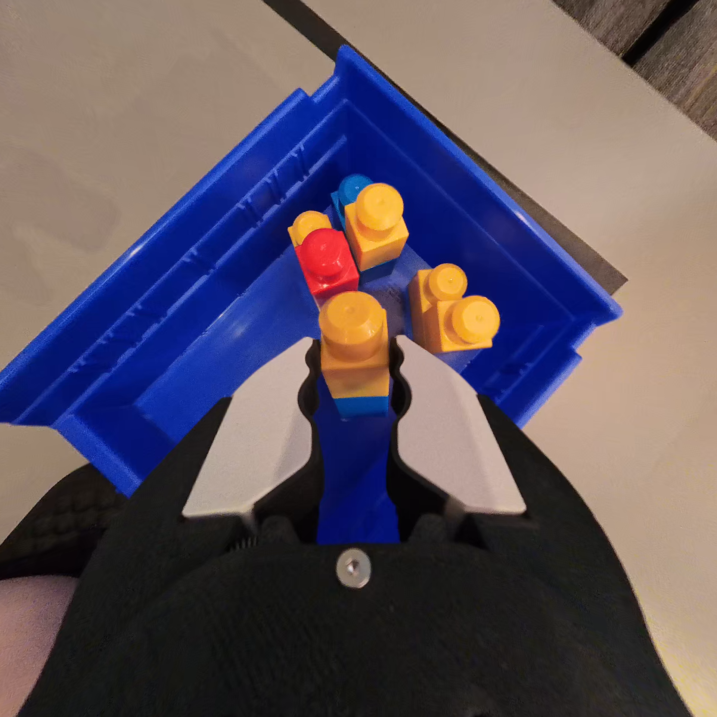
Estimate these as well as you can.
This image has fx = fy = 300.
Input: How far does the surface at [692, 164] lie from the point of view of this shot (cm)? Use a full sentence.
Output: From the viewpoint of this photo, the surface at [692, 164] is 27.7 cm away.
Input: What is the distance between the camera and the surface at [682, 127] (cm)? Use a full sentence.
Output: The camera sees the surface at [682, 127] at a depth of 27.8 cm.
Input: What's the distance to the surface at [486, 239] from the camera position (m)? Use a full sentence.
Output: The camera sees the surface at [486, 239] at a depth of 0.193 m.
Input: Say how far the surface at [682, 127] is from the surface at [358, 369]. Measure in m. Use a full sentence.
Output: The distance of the surface at [682, 127] from the surface at [358, 369] is about 0.397 m.
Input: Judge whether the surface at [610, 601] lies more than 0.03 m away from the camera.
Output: yes
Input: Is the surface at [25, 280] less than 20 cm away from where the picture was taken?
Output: no
